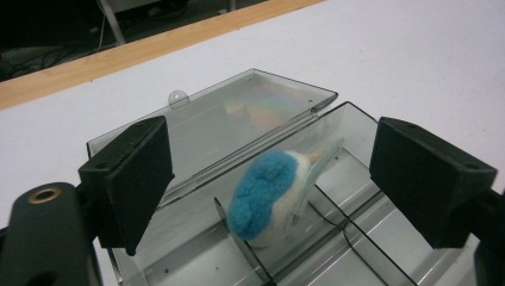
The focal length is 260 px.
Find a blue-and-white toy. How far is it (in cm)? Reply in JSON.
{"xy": [268, 200], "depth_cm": 14.1}
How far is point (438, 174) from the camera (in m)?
0.072
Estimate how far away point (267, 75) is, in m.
0.288
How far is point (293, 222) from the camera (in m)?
0.155
